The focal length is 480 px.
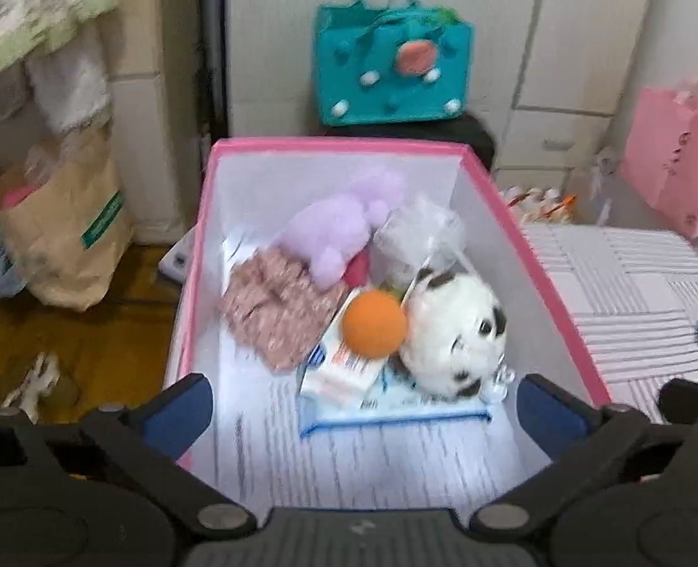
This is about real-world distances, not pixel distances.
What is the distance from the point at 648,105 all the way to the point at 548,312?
0.98 metres

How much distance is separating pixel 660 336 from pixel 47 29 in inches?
40.68

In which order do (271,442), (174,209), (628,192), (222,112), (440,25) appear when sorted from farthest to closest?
(174,209) > (628,192) > (222,112) > (440,25) > (271,442)

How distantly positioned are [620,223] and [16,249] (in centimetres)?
150.4

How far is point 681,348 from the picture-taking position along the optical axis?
0.39 metres

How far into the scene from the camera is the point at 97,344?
1.10 meters

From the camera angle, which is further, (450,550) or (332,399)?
(332,399)

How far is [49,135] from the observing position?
96.8 centimetres

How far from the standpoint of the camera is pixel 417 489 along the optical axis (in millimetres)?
280

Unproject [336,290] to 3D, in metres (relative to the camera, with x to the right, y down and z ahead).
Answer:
(-0.008, 0.005, 0.323)

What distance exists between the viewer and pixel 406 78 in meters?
0.84

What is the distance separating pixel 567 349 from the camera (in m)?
0.25

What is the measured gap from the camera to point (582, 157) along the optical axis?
4.134ft

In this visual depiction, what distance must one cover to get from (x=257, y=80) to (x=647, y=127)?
3.004ft

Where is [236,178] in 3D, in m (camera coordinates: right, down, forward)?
(-0.090, -0.083, 0.365)

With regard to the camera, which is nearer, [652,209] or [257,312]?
[257,312]

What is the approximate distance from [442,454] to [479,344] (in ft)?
0.27

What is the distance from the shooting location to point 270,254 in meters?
0.35

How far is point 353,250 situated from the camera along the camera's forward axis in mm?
333

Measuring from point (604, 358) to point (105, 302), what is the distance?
121.1 centimetres

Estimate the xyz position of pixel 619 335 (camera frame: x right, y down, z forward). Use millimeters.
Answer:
(251, 51, 393)

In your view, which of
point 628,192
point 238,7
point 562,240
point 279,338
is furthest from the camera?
point 628,192

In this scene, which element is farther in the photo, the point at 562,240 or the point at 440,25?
the point at 440,25
